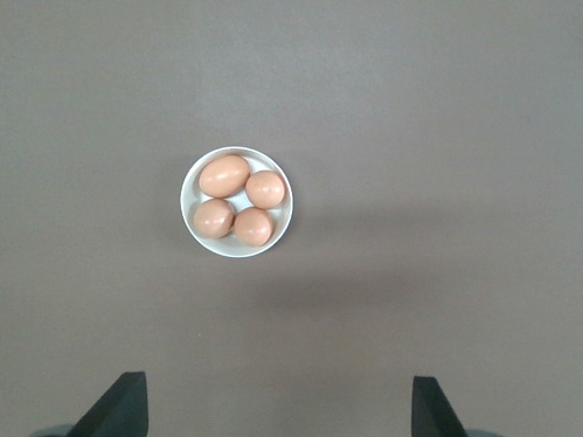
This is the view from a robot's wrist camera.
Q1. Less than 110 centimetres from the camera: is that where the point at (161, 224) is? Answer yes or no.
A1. Yes.

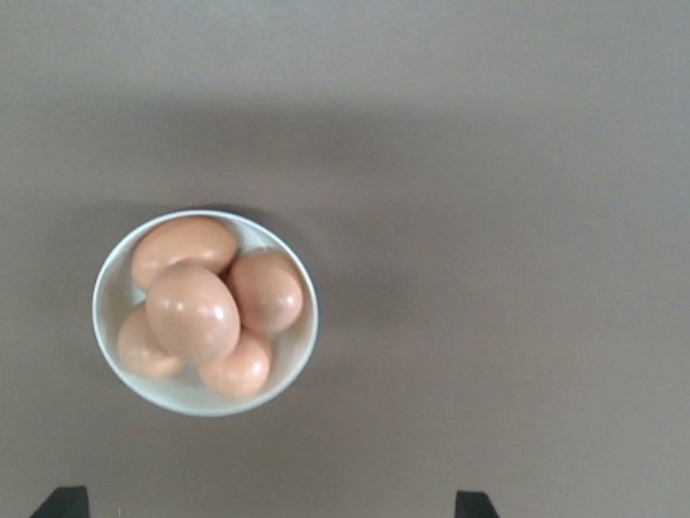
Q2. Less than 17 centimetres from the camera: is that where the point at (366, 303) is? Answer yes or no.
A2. No.

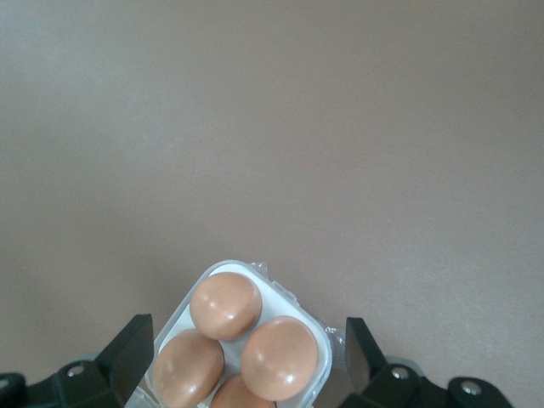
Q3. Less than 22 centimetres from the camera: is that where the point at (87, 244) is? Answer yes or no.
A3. No.

